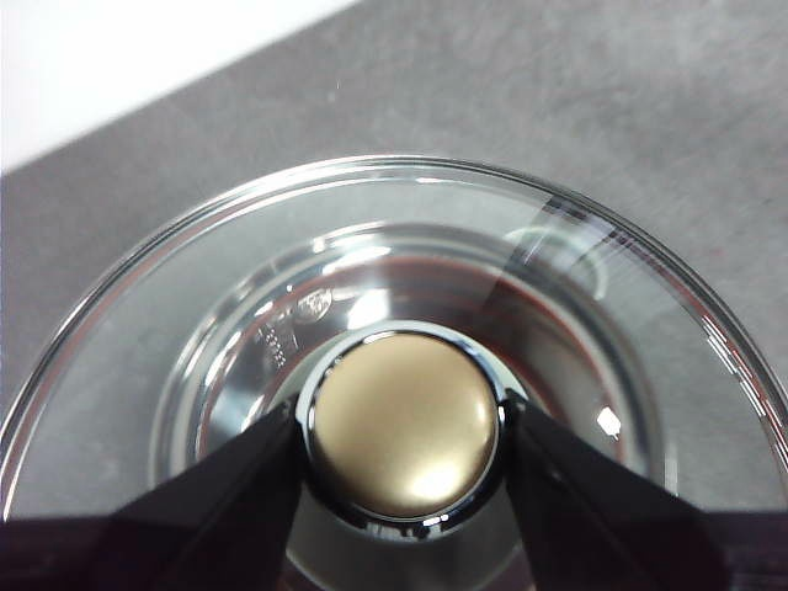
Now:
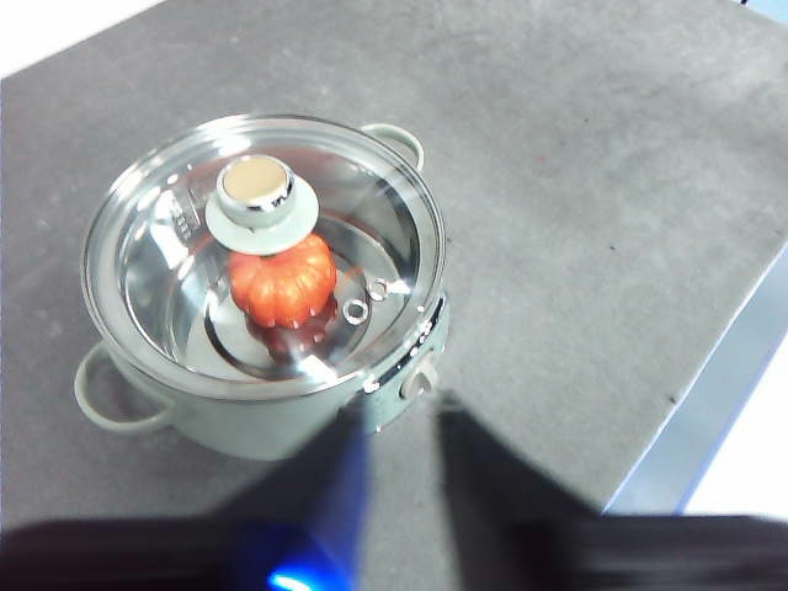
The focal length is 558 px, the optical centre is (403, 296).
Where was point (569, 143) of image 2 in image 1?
[749, 232]
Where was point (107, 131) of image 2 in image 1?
[187, 205]
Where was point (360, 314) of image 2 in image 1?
hidden
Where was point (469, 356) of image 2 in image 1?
hidden
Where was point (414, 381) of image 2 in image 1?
out of view
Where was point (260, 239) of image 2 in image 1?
hidden
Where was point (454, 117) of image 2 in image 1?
[598, 195]
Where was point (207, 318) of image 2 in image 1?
hidden
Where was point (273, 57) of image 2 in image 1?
[376, 118]
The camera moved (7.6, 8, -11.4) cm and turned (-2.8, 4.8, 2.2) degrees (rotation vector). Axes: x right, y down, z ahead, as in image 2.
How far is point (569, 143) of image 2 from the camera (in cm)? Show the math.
In image 1: (749, 232)
Lens distortion: small
Without the rotation = (749, 232) rotated by (2.8, -4.8, -2.2) degrees = (686, 196)
Disparity in x = 686 - 569 = 117 px
Pixels from centre = 686 - 403 = 283 px
Depth = (focal length * move right - pixels from centre * move ahead) / disparity = (558 * 7.6 - 283 * (-11.4)) / 117 = (4240.8 - (-3226.2)) / 117 = 7467 / 117 = 63.8 cm
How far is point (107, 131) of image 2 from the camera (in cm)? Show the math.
In image 1: (187, 205)
Lens distortion: small
Without the rotation = (187, 205) rotated by (2.8, -4.8, -2.2) degrees = (125, 182)
Disparity in y = 182 - 131 = 51 px
Pixels from centre = 182 - 296 = -114 px
Depth = (focal length * move down - pixels from centre * move ahead) / disparity = (558 * 8 - (-114) * (-11.4)) / 51 = (4464 - 1299.6) / 51 = 3164.4 / 51 = 62.0 cm
